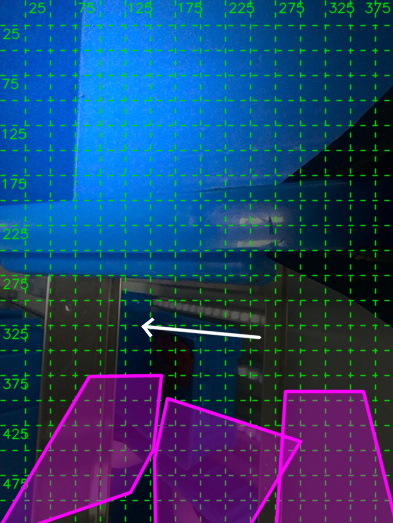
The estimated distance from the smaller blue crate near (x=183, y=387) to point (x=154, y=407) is 4.6 in.
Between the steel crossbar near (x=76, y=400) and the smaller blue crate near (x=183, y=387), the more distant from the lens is the smaller blue crate.
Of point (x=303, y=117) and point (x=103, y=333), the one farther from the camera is point (x=103, y=333).
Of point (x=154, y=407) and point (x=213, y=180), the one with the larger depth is point (x=154, y=407).
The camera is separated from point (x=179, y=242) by 3.3 in.
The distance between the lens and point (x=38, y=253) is 4.2 in.
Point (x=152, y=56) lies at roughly 10.8 in from the camera.
